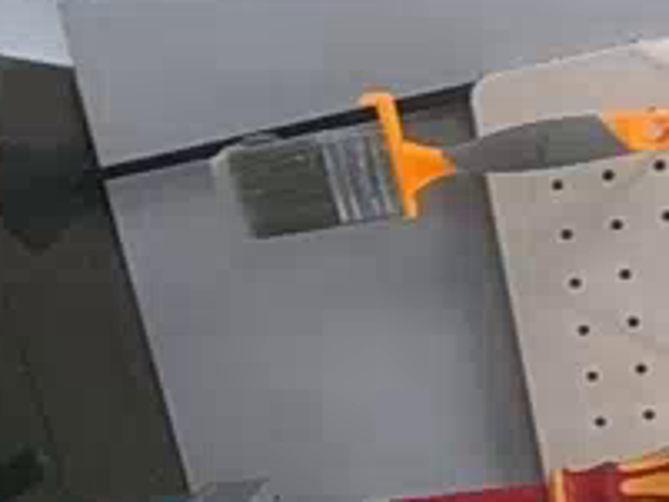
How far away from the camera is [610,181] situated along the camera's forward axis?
0.391m

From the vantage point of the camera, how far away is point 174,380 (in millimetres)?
532

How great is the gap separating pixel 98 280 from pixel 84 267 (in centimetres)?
1.3

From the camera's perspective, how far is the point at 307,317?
492 mm

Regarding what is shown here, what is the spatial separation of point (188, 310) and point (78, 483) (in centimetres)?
12.7

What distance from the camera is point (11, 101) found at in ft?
1.567

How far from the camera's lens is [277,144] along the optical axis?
37.9 cm

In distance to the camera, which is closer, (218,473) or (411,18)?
(411,18)

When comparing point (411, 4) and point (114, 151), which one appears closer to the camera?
point (411, 4)

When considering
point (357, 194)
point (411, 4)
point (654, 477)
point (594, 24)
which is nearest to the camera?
point (654, 477)

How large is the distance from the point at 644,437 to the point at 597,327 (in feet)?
0.243

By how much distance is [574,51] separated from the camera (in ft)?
1.354

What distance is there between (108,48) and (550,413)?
1.218ft

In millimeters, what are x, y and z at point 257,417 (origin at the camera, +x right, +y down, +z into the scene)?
(-51, 117, 517)

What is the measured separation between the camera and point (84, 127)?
0.520 metres

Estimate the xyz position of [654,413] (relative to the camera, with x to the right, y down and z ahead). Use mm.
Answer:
(190, 98, 405)

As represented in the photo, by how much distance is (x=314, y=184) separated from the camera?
379mm

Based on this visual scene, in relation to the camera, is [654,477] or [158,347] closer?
[654,477]

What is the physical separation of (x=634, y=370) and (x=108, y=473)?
335 millimetres

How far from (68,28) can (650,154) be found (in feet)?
1.263

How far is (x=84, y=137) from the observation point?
51.8 cm

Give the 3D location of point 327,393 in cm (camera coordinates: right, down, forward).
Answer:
(-0.3, 9.8, 49.7)

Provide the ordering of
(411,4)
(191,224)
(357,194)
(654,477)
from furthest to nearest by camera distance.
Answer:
(191,224) → (411,4) → (357,194) → (654,477)
